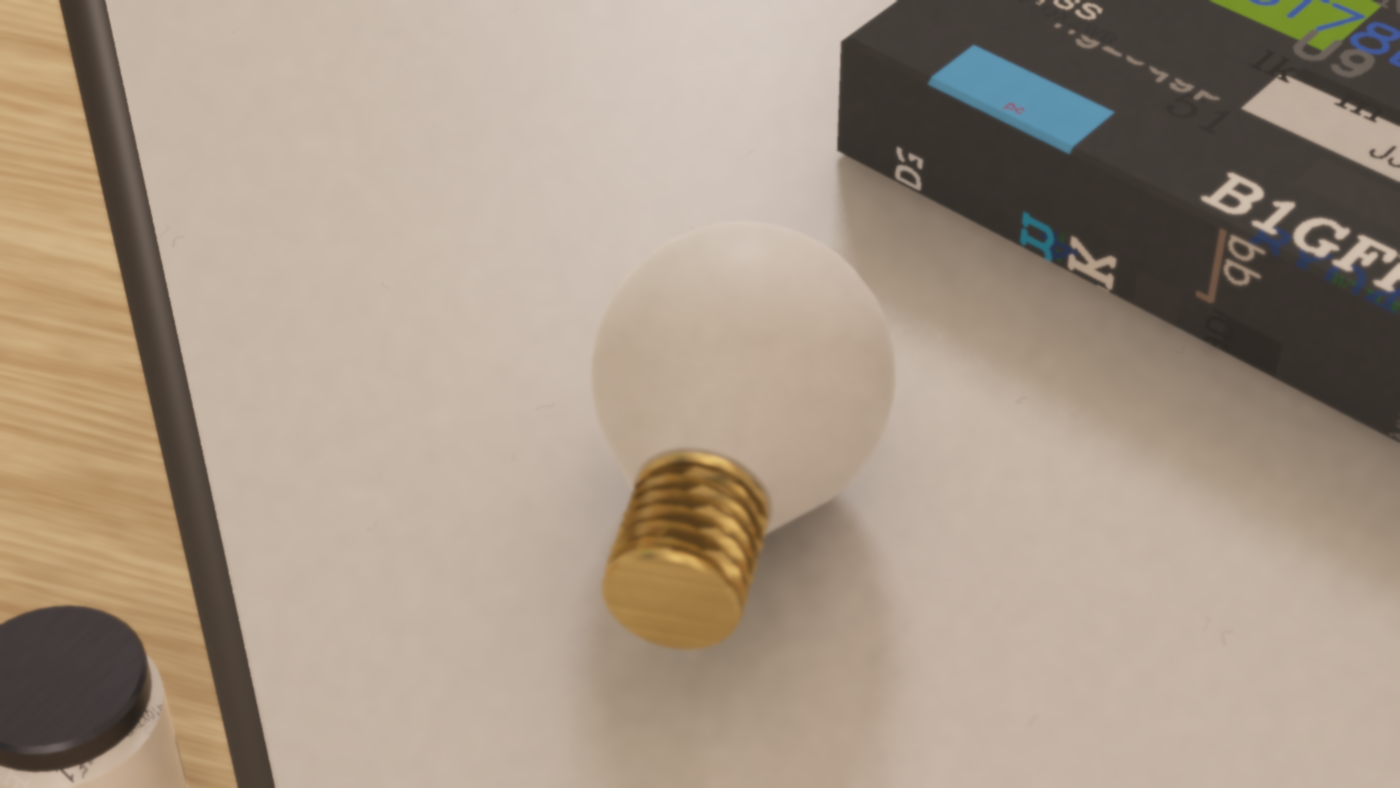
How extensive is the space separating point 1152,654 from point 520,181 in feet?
0.403

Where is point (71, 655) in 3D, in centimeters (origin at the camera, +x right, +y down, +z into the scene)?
(-24.1, 10.0, 95.9)

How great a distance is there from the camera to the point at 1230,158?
339mm

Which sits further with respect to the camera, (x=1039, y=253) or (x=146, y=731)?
(x=146, y=731)

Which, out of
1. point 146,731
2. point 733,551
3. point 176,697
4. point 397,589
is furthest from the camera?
point 176,697

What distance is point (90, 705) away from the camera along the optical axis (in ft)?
3.088

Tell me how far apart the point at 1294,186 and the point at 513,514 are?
0.113 meters

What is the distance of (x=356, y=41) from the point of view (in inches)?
15.62

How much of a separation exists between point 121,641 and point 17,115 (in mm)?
529

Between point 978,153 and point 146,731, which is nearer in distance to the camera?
point 978,153

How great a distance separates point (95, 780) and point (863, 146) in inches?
25.64

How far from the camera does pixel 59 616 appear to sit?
0.973 meters

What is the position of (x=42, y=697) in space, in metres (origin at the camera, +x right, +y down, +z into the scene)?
(-0.248, 0.114, 0.944)

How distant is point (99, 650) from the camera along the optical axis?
3.152 feet

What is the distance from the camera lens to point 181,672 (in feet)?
3.645

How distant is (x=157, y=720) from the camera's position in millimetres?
961

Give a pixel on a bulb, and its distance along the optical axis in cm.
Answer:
(730, 414), 29.3 cm

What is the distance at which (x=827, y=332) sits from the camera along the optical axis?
0.298m
